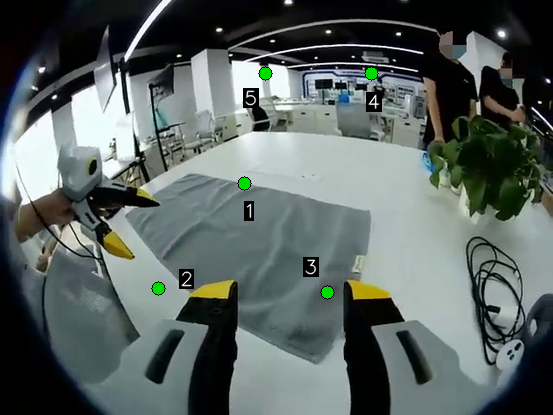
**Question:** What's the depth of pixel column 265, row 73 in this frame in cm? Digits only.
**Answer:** 533.4

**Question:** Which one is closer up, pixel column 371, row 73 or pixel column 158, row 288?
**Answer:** pixel column 158, row 288

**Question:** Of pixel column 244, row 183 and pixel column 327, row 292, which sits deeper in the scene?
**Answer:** pixel column 244, row 183

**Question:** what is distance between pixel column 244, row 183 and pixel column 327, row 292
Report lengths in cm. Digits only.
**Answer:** 42.3

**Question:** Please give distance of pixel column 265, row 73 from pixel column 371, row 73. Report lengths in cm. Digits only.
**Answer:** 387.6

